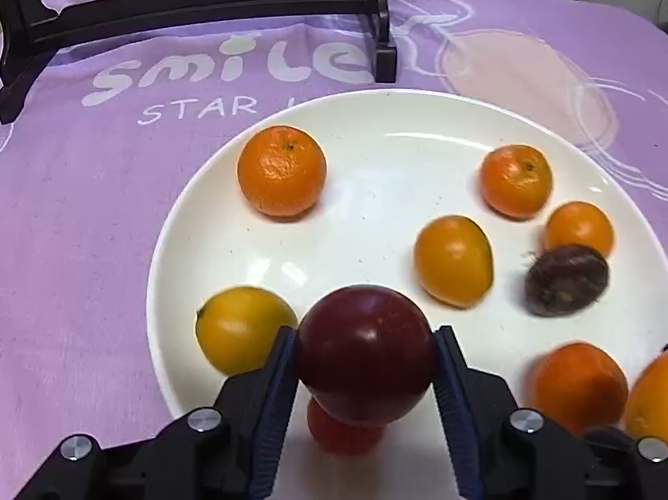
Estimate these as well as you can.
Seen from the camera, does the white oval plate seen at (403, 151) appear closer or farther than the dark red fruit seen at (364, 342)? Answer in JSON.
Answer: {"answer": "farther"}
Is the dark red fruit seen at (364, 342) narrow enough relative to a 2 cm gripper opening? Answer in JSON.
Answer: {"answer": false}
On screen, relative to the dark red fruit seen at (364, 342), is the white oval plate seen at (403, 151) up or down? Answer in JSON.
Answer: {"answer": "up"}
